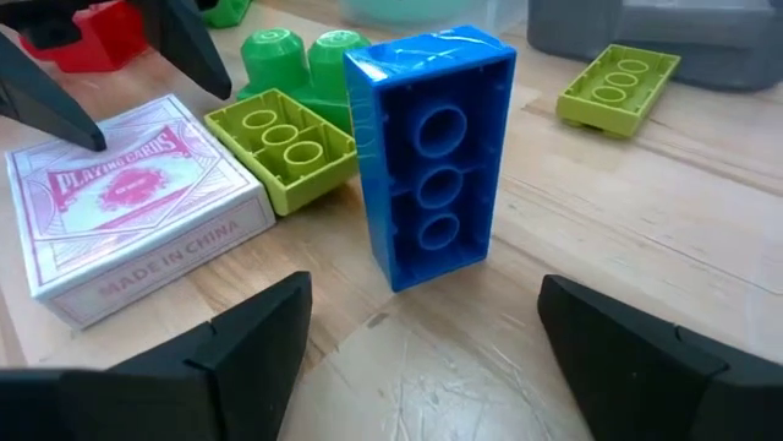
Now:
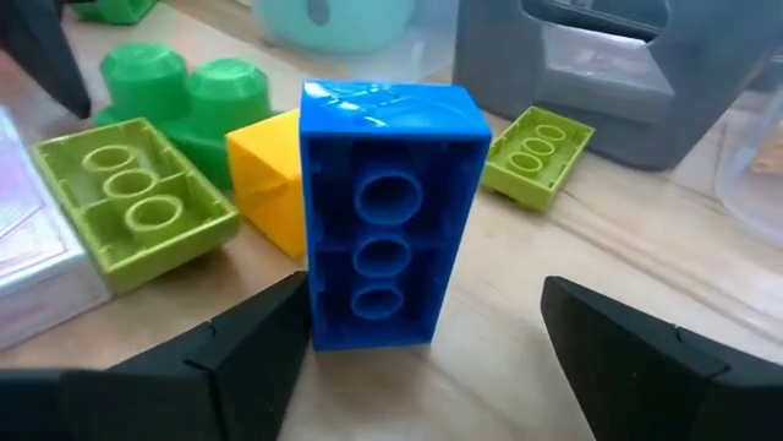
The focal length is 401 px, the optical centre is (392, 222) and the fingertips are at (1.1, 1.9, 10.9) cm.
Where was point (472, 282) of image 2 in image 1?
[564, 197]
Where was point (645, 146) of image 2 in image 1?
[740, 69]
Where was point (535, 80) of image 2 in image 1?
[612, 20]
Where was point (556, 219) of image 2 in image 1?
[645, 144]
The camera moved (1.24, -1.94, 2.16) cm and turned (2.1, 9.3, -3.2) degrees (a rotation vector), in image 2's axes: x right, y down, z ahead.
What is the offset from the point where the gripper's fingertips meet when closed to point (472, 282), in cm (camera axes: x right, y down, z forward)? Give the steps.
Same point in image 1: (564, 197)
Lens distortion: small
Without the rotation = (564, 197) rotated by (-2.1, -9.3, 3.2) degrees = (492, 220)
Disparity in y = 220 - 282 = -62 px
Pixels from centre = 220 - 222 = -2 px
Depth = (focal length * move down - pixels from centre * move ahead) / disparity = (401 * (-1.94) - (-2) * 2.16) / (-62) = (-777.94 - (-4.32)) / (-62) = -773.62 / (-62) = 12.5 cm
Right of the camera = (x - centre x) * depth / focal length = (472 - 392) * 12.5 / 401 = 2.5 cm
Down from the camera = (y - centre y) * depth / focal length = (282 - 222) * 12.5 / 401 = 1.9 cm
From the fingertips = (right, down, depth) - fingertips = (2.5, 1.9, 12.5) - (1.1, 1.9, 10.9) = (1.4, 0.0, 1.6) cm
Is that point where the fingertips would close? maybe
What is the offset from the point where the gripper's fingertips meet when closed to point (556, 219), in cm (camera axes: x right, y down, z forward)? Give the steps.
Same point in image 1: (645, 144)
Lens distortion: small
Without the rotation = (645, 144) rotated by (-2.1, -9.3, 3.2) degrees = (564, 176)
Disparity in y = 176 - 219 = -43 px
Pixels from centre = 176 - 222 = -46 px
Depth = (focal length * move down - pixels from centre * move ahead) / disparity = (401 * (-1.94) - (-46) * 2.16) / (-43) = (-777.94 - (-99.36)) / (-43) = -678.58 / (-43) = 15.8 cm
Right of the camera = (x - centre x) * depth / focal length = (556 - 392) * 15.8 / 401 = 6.5 cm
Down from the camera = (y - centre y) * depth / focal length = (219 - 222) * 15.8 / 401 = -0.1 cm
From the fingertips = (right, down, depth) - fingertips = (6.5, -0.1, 15.8) - (1.1, 1.9, 10.9) = (5.4, -2.0, 4.9) cm
Is that point where the fingertips would close? no
